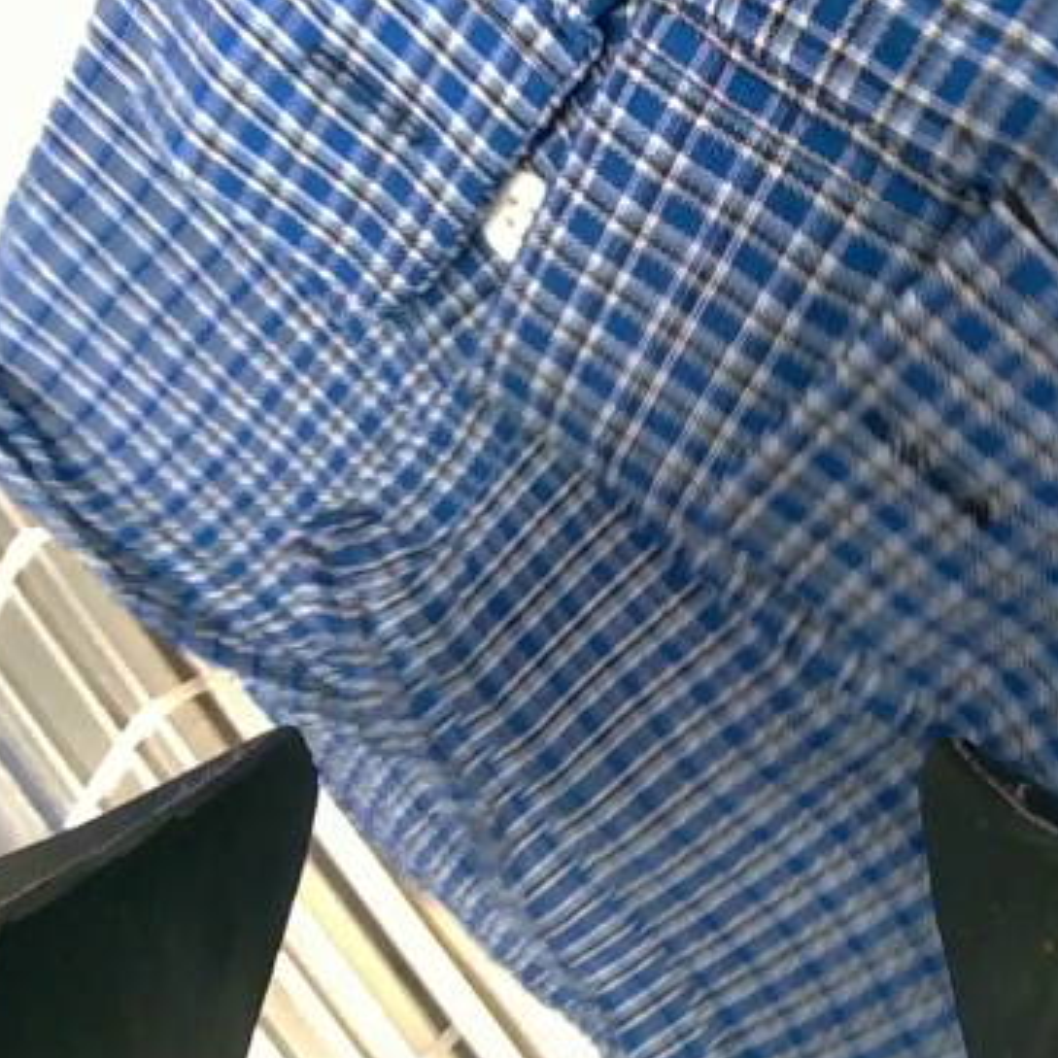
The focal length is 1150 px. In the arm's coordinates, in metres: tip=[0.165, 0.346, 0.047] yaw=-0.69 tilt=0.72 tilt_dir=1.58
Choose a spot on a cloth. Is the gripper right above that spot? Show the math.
Cloth: pixel (1033, 336)
Going straight down, the gripper lands at: (720, 687)
Gap right in the image ≈ 0.041 m
Gap up in the image ≈ 0.055 m
Image right, in the arm's axes = (cos(yaw), sin(yaw)) = (cos(-0.69), sin(-0.69)) = (0.771, -0.637)
Image up, in the arm's axes = (-sin(yaw), cos(yaw)) = (0.637, 0.771)
Move = gap right × image right + gap up × image up = 0.041 × (0.771, -0.637) + 0.055 × (0.637, 0.771) = (0.067, 0.016) m
Target = tip + move = (0.165, 0.346) + (0.067, 0.016) = (0.232, 0.362) m
Length of the move = √(0.067² + 0.016²) = 0.069 m
Lined up (within 0.02 m)? 0.069 ≥ 0.02, so no
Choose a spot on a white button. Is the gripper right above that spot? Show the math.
White button: pixel (517, 205)
Going straight down, the gripper lands at: (720, 687)
Gap right in the image ≈ -0.032 m
Gap up in the image ≈ 0.069 m
Image right, in the arm's axes = (cos(yaw), sin(yaw)) = (cos(-0.69), sin(-0.69)) = (0.771, -0.637)
Image up, in the arm's axes = (-sin(yaw), cos(yaw)) = (0.637, 0.771)
Move = gap right × image right + gap up × image up = -0.032 × (0.771, -0.637) + 0.069 × (0.637, 0.771) = (0.019, 0.074) m
Target = tip + move = (0.165, 0.346) + (0.019, 0.074) = (0.184, 0.420) m
Length of the move = √(0.019² + 0.074²) = 0.076 m
Lined up (within 0.02 m)? 0.076 ≥ 0.02, so no
